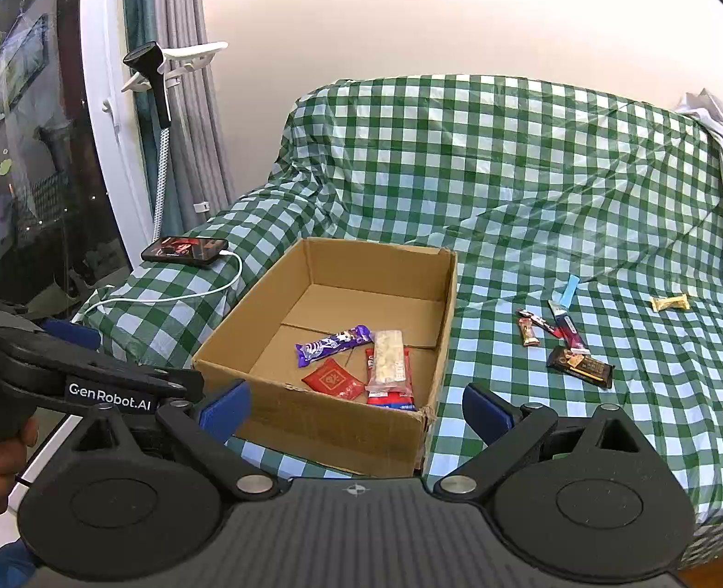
**Question:** Which of the purple bar near (x=333, y=345) and the open cardboard box near (x=324, y=418) is at the front, depth-wise? Reply in plain English.
**Answer:** Comparing the purple bar near (x=333, y=345) and the open cardboard box near (x=324, y=418), the smaller distance from the camera belongs to the open cardboard box.

**Question:** Please estimate how far the light blue stick near (x=569, y=290) lies from the phone near (x=185, y=250). Reply in plain English.
**Answer:** Taking depth into account, the light blue stick near (x=569, y=290) and the phone near (x=185, y=250) are 28.6 inches apart.

**Question:** how far away is the handheld steamer near (x=150, y=70) from the camera in this shot
Reply in plain English.
**Answer:** The picture puts the handheld steamer near (x=150, y=70) at a depth of 24.3 inches.

